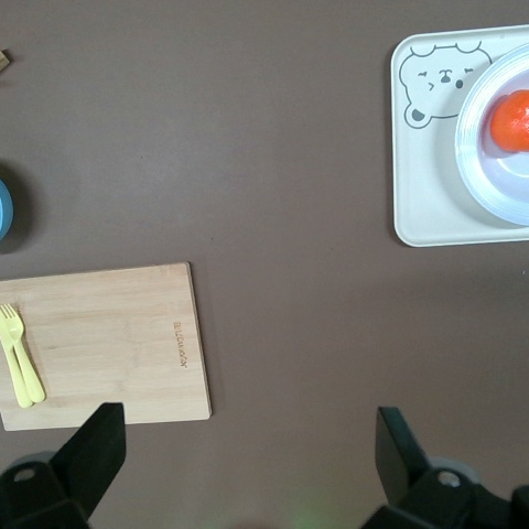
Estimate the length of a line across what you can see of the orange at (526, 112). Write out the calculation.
Real size ≈ 7.1 cm
Edge pixels: (526, 89), (526, 151)
Apparent size = 151 - 89 = 62 px
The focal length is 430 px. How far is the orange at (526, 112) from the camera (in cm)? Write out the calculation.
Distance from the camera = focal length × real size / apparent size = 430 × 7.1 / 62 = 49.2 cm
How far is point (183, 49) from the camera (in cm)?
55.2
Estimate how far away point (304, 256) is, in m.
0.597
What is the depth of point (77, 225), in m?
0.606
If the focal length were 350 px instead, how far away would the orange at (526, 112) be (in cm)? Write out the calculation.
Distance from the camera = focal length × real size / apparent size = 350 × 7.1 / 62 = 40.1 cm
